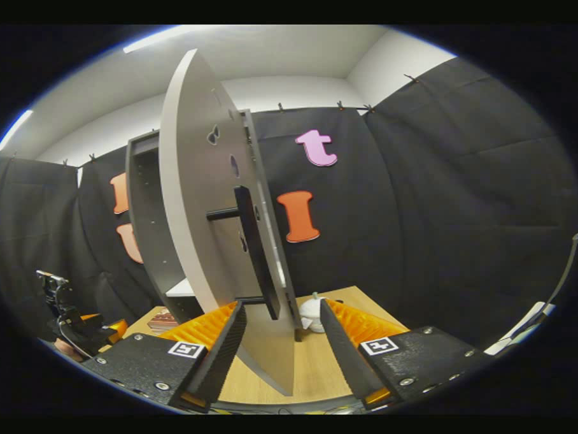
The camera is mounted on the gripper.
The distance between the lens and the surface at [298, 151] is 907 mm.
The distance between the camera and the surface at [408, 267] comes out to 890 mm.
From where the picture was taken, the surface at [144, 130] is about 844 mm away.
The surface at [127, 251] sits 773 mm from the camera.
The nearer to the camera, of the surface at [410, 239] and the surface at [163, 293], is the surface at [163, 293].
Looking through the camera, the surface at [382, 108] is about 825 mm away.
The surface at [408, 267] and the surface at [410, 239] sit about 180 mm from each other.
